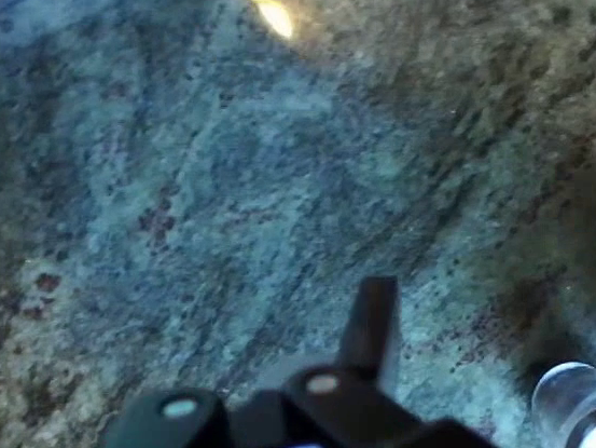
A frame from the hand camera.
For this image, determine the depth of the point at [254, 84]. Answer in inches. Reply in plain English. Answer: The point at [254, 84] has a depth from the camera of 15.4 in.
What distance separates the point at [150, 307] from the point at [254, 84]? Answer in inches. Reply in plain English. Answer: Measured in 3D, the distance from the point at [150, 307] to the point at [254, 84] is 4.7 in.
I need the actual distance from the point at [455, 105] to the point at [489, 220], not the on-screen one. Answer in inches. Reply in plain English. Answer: The real-world distance between the point at [455, 105] and the point at [489, 220] is approximately 2.3 in.
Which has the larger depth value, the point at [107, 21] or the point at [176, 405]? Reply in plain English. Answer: Seen from the camera, of the point at [107, 21] and the point at [176, 405] the further one is the point at [107, 21].
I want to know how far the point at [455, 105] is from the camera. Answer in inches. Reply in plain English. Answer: From where the picture was taken, the point at [455, 105] is about 15.0 in away.
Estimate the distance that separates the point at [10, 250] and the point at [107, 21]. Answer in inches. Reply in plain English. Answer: Taking depth into account, the point at [10, 250] and the point at [107, 21] are 4.6 in apart.
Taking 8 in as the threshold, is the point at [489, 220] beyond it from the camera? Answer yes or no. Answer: yes
